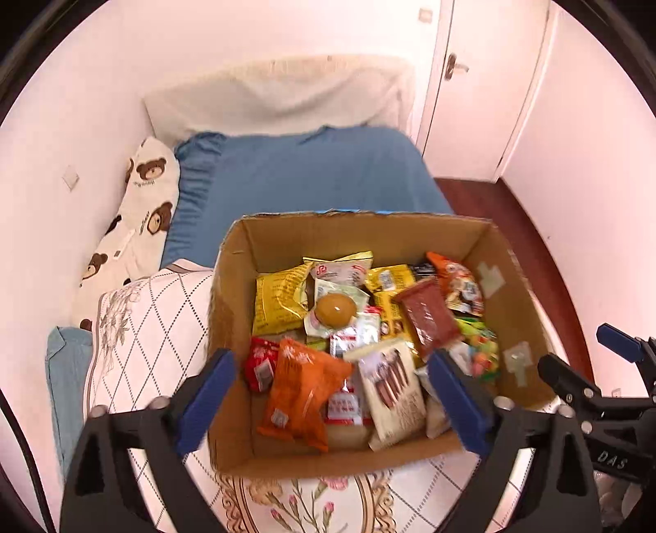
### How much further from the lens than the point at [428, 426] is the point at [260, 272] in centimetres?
11.1

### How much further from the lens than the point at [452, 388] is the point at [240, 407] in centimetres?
11.8

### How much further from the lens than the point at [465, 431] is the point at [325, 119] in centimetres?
103.5

